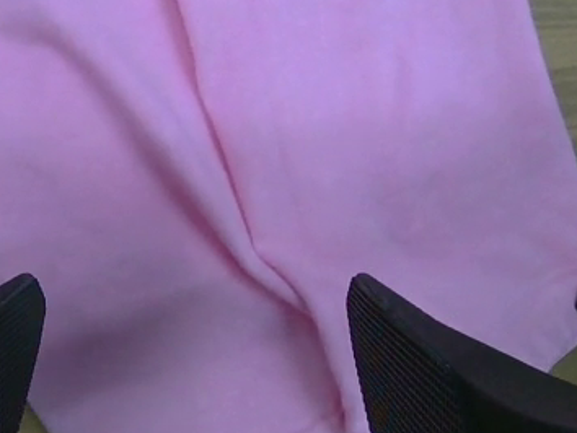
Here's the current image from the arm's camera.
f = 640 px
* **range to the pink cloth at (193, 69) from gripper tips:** 0.075m
